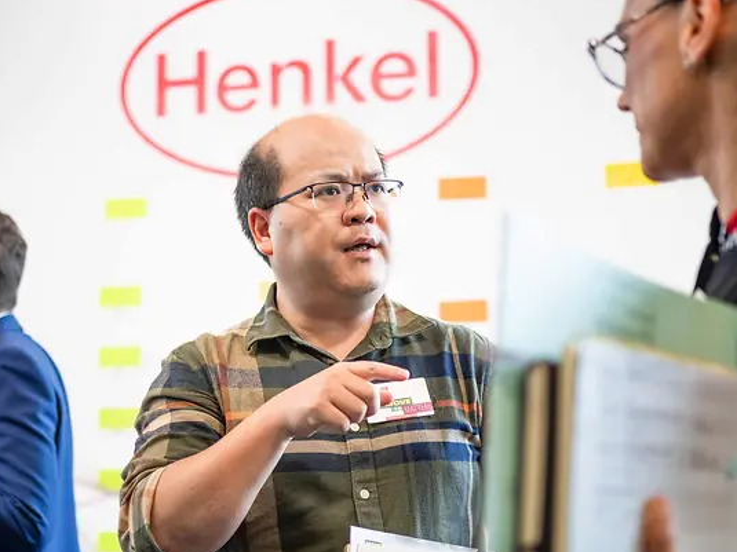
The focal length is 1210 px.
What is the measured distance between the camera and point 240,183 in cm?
200

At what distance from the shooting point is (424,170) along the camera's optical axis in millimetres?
4383

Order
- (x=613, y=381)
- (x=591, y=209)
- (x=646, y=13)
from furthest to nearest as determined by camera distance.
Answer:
(x=591, y=209), (x=646, y=13), (x=613, y=381)

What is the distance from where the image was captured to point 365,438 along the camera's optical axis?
5.84 ft

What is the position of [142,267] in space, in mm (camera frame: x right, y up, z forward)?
(-858, 31, 4542)

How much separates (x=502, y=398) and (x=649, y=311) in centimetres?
13

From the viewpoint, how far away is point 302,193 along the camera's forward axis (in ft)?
6.16

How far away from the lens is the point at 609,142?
13.9 ft

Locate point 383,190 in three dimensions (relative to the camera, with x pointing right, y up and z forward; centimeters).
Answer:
(2, 14, 192)

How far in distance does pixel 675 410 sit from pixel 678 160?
362 millimetres

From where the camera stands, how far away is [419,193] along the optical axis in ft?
14.3

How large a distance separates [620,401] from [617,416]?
0.4 inches

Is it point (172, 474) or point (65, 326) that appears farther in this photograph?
point (65, 326)

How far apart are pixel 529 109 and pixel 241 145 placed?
42.6 inches

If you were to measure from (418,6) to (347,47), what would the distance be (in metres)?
0.30

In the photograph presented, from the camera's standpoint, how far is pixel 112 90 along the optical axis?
4.67 m

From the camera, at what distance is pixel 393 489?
1752 mm

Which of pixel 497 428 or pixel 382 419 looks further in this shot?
pixel 382 419

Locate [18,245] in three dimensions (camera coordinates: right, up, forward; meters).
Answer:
(-0.87, 0.08, 2.95)

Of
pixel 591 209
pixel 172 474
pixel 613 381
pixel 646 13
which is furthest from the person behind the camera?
pixel 591 209

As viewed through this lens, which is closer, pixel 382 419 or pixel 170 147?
pixel 382 419

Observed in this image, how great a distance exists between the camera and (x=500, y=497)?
0.82 metres

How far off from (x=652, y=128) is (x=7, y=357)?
185cm
